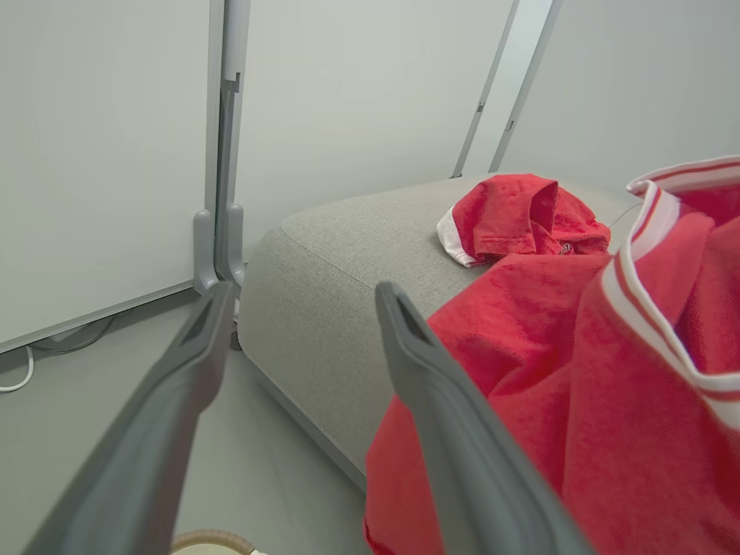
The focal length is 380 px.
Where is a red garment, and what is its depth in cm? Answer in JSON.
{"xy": [518, 216], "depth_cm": 39.5}
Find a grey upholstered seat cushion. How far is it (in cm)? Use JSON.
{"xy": [360, 241], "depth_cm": 49.6}
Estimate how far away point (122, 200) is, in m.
0.646
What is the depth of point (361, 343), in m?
0.422
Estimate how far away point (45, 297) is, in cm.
62.2
